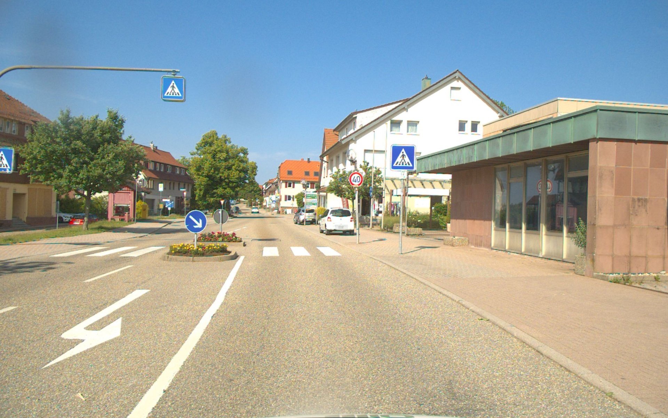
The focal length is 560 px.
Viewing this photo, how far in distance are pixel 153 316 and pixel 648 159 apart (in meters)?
10.6

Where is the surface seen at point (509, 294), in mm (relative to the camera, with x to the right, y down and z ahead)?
(2972, 1468, 9799)

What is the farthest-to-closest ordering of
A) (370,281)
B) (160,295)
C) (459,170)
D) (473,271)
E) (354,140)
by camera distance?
(354,140)
(459,170)
(473,271)
(370,281)
(160,295)

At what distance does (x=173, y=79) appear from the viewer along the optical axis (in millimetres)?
20328

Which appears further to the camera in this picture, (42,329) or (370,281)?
(370,281)

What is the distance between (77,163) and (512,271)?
22.8m

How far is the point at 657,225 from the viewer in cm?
1229

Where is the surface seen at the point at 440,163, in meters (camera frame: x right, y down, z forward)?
(3.92, -1.55, 21.84)

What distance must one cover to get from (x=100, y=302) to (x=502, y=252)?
1348 centimetres

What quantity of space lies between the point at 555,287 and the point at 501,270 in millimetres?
2889

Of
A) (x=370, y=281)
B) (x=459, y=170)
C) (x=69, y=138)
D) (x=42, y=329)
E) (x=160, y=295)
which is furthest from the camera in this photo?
(x=69, y=138)

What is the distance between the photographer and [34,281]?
448 inches

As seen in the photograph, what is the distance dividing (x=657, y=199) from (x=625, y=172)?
0.94 metres

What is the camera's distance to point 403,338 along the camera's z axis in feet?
21.9

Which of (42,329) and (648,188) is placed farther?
(648,188)

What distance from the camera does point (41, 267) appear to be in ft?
46.6

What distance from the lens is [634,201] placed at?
12195mm

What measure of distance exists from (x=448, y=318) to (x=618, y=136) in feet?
22.1

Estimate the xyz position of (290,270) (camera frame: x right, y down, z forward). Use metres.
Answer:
(-1.19, 1.49, 13.60)

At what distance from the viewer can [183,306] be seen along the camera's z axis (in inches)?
339

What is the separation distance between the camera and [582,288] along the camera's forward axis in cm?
1045

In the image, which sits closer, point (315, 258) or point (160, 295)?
point (160, 295)

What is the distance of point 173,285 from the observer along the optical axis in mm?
10859
